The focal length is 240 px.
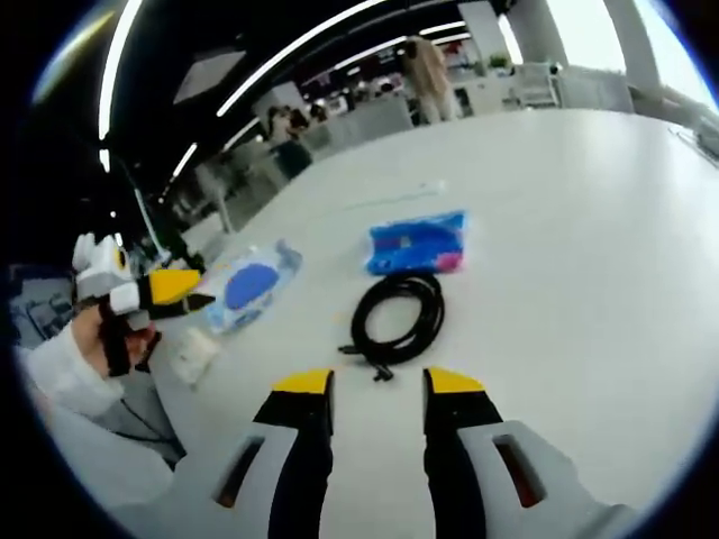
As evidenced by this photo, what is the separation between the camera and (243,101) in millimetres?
3214

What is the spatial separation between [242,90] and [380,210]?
451.4cm

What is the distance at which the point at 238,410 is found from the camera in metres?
0.23

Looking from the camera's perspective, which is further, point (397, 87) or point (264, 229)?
point (397, 87)

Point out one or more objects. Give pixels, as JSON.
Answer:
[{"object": "coiled cable", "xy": [396, 316]}]

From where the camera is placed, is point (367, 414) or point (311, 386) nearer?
point (311, 386)

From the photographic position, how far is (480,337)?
19.3 cm

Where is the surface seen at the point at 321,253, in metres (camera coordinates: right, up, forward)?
(-0.090, 0.017, 0.416)

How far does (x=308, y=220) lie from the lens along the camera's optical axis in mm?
559

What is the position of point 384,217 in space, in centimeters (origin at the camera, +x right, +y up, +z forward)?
(2.1, 8.1, 41.7)

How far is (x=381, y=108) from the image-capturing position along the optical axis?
959 mm

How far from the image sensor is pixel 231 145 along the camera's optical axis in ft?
12.16

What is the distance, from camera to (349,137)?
42.83 inches

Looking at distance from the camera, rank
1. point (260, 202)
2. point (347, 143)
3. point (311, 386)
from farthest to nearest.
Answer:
point (260, 202), point (347, 143), point (311, 386)

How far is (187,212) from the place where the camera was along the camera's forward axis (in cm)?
369.6

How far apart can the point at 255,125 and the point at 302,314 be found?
4.65 meters

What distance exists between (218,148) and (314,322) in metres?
5.11

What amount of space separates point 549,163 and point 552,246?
9.70 inches
